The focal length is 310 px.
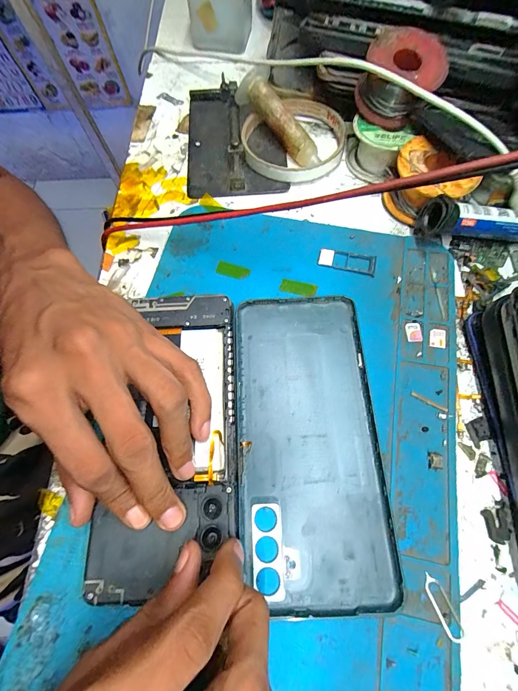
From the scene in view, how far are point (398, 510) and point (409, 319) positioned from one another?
110 mm

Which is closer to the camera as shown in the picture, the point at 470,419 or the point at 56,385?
the point at 56,385

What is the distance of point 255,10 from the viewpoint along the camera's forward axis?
357mm

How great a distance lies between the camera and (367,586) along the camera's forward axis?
14.5cm

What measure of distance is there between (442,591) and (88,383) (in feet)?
0.608

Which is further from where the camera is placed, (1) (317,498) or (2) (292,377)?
(2) (292,377)

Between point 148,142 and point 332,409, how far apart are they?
10.54 inches

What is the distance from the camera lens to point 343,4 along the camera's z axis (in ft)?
0.764

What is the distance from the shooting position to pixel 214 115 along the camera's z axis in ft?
0.905

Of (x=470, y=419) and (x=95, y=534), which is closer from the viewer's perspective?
(x=95, y=534)

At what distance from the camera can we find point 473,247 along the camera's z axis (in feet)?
0.690

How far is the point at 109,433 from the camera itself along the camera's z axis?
0.414 ft

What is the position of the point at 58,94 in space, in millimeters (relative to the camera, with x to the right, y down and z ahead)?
(-804, -1008, 1239)

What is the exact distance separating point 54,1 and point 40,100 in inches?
14.91

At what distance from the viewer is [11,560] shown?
0.991 feet

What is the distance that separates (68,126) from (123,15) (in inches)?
20.86

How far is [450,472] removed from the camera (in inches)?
6.49

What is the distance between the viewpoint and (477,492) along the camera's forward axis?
161mm

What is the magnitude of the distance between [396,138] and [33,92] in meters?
1.689

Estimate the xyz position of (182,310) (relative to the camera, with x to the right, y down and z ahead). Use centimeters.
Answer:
(-4.8, -2.2, 19.4)

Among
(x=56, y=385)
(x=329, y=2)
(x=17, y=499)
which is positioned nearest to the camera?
(x=56, y=385)

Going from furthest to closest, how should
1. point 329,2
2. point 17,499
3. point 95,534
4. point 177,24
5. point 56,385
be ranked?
point 177,24
point 17,499
point 329,2
point 95,534
point 56,385

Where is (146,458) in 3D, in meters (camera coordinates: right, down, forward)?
(-0.048, 0.048, 0.131)
